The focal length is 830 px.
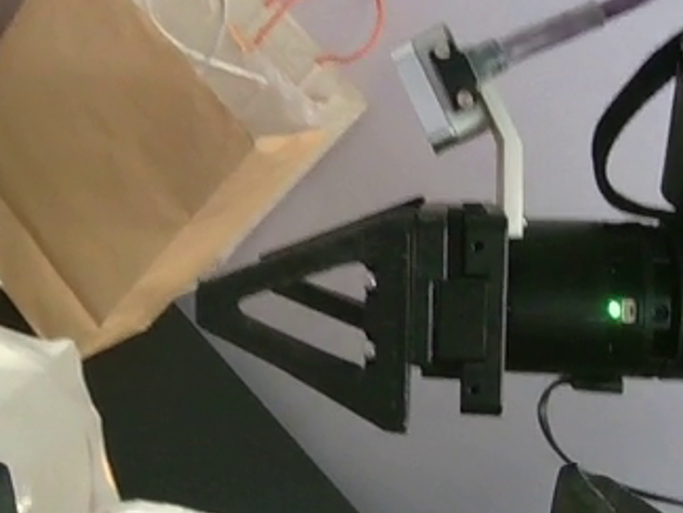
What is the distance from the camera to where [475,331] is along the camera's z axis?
257 mm

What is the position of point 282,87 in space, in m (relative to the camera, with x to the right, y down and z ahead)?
(-0.046, -0.131, 0.636)

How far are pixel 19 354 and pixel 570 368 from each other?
20.2cm

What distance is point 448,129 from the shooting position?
0.283 meters

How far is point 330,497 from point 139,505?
0.530 meters

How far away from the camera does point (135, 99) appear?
56.8 centimetres

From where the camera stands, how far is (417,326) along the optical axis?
0.246m

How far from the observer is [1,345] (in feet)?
1.008

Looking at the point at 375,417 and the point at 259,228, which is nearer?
the point at 375,417

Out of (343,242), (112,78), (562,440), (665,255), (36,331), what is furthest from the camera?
(562,440)

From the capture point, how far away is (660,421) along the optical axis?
2.348 ft

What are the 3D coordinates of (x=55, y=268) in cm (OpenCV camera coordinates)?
(-22.6, 0.9, 63.6)

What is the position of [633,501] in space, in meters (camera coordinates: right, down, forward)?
(0.029, 0.024, 0.084)

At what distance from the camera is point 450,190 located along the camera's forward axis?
0.741 metres

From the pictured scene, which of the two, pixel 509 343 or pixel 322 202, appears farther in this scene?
pixel 322 202

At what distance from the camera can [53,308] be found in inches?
25.47

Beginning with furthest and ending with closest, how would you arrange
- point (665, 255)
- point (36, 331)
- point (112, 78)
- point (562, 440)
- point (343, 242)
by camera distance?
point (562, 440), point (36, 331), point (112, 78), point (665, 255), point (343, 242)

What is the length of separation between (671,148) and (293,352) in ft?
0.453

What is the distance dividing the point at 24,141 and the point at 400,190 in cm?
33.0

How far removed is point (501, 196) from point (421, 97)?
43 mm

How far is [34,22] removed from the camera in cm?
58.8

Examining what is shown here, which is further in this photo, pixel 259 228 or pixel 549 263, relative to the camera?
pixel 259 228

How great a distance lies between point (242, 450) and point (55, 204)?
280mm
